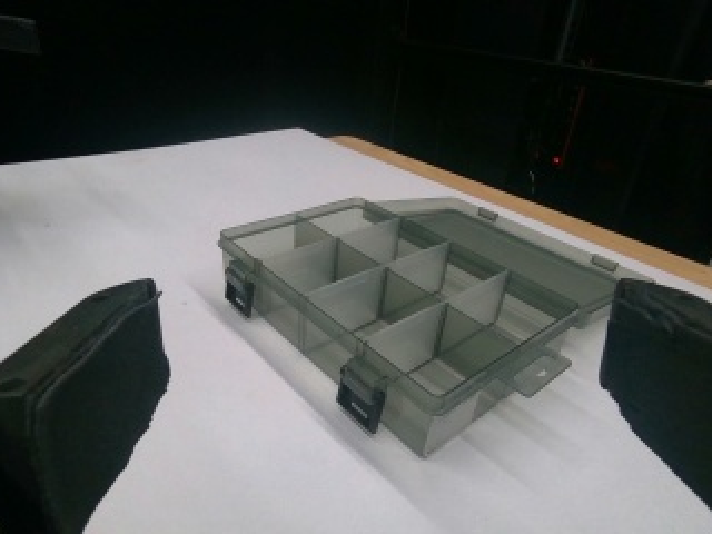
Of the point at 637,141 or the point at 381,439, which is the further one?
the point at 637,141

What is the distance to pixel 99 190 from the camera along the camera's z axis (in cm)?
47.6

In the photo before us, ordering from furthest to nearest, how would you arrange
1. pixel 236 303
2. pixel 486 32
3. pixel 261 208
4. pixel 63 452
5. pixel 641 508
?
1. pixel 486 32
2. pixel 261 208
3. pixel 236 303
4. pixel 641 508
5. pixel 63 452

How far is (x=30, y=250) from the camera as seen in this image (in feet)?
1.188

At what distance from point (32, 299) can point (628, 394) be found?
344 millimetres

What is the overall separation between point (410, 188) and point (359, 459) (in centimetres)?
38.9

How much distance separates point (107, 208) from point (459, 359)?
0.350 m

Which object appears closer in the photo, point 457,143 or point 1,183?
point 1,183

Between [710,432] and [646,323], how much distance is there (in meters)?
0.017

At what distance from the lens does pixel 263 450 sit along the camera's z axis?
0.226m

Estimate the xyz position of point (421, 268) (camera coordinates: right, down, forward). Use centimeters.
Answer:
(4.4, 0.1, 33.3)

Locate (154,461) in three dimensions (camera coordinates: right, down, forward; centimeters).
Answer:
(-9.1, 8.8, 21.3)

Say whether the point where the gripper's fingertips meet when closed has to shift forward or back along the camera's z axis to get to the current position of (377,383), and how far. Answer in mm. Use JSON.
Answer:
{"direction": "forward", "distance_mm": 112}

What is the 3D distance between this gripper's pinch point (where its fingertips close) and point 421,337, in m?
0.165

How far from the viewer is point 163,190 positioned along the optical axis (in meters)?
0.492

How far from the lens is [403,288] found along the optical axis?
0.296 metres

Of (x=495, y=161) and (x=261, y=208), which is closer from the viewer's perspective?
(x=261, y=208)

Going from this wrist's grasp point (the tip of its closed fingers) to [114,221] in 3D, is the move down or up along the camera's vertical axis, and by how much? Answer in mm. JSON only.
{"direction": "up", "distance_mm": 47}

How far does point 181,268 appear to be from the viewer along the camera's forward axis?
36.2cm

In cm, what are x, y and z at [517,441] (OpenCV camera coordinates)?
(8.1, 8.8, 24.6)

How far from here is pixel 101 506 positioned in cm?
19.2

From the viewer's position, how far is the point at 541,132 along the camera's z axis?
74.60 inches

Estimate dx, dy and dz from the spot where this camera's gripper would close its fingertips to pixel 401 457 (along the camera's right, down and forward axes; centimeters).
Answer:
(1.7, 8.4, 11.8)

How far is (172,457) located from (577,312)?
22.8cm

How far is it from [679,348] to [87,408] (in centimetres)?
8.2

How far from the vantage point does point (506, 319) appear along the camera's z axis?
0.326m

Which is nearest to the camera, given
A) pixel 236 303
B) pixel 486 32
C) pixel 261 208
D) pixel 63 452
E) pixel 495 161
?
pixel 63 452
